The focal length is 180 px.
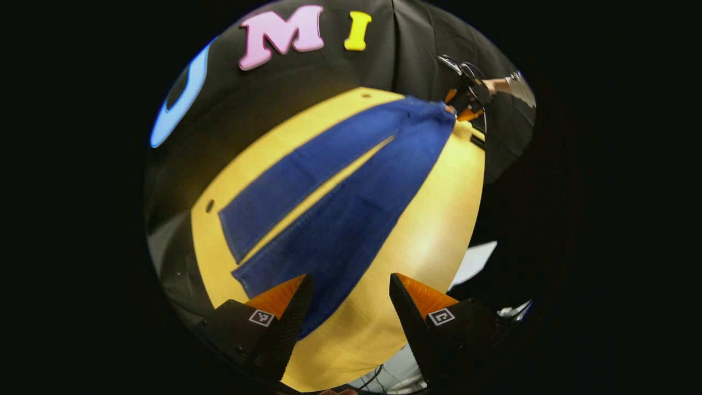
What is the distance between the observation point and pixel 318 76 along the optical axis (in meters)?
0.512

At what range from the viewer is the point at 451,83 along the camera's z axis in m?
0.680

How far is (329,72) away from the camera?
51.9cm

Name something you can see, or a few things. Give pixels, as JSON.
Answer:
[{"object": "jeans", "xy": [351, 192]}, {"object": "wooden table", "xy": [439, 230]}]

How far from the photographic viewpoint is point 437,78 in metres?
0.645

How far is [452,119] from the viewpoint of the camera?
1.470 ft
